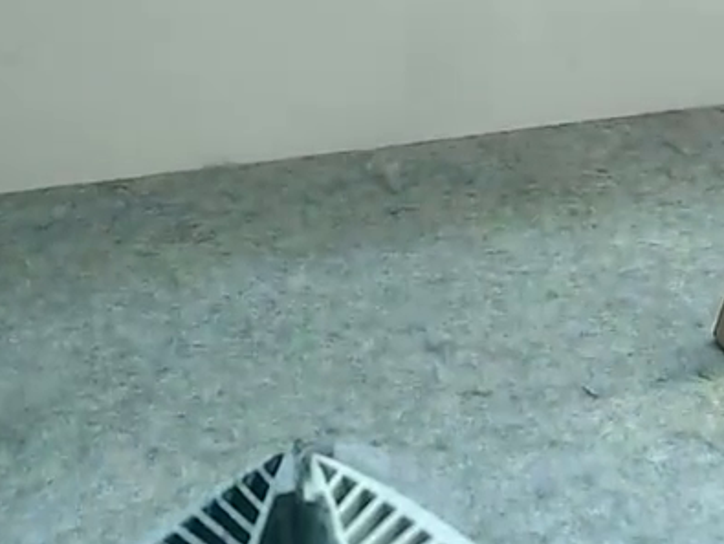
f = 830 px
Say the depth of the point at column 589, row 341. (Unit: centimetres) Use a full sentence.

Relative to the camera, the point at column 589, row 341 sits at a depth of 34.5 centimeters.

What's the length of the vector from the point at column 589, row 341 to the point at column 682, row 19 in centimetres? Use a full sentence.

The Euclidean distance from the point at column 589, row 341 to the point at column 682, row 19 measures 23.8 centimeters.

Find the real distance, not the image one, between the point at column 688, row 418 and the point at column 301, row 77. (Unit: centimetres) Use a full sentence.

The distance of the point at column 688, row 418 from the point at column 301, row 77 is about 26.5 centimeters.

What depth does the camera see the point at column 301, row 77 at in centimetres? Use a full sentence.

The point at column 301, row 77 is at a depth of 45.5 centimeters.

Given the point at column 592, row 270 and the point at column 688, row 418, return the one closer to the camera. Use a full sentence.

Checking the point at column 592, row 270 against the point at column 688, row 418, the one with less depth is the point at column 688, row 418.

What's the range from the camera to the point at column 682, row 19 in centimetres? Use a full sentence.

From the lens, the point at column 682, row 19 is about 48.5 centimeters away.

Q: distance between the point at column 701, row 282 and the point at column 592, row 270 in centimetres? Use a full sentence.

Measured in 3D, the distance from the point at column 701, row 282 to the point at column 592, row 270 is 4.7 centimeters.

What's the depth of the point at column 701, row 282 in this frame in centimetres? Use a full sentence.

The range from the camera to the point at column 701, row 282 is 37.6 centimeters.

